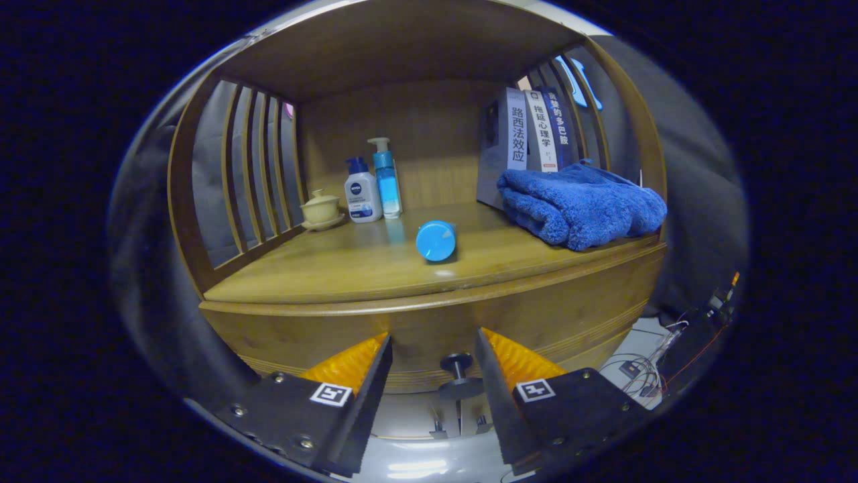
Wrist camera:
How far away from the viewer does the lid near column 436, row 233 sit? about 17.2 cm
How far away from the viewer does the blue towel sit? about 15.1 cm
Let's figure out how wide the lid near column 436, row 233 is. about 3.1 cm
